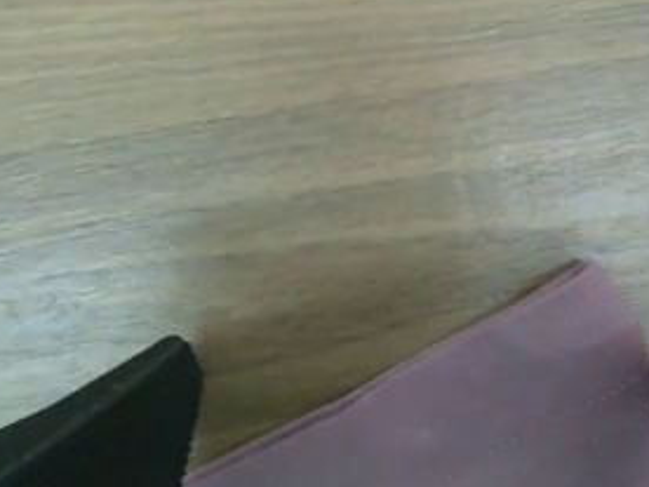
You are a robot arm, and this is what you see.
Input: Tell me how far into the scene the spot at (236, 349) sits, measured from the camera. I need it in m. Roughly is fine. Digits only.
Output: 0.16
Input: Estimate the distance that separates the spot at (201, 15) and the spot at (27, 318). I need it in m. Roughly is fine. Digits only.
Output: 0.06
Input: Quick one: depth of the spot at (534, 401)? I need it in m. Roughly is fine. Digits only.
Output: 0.15
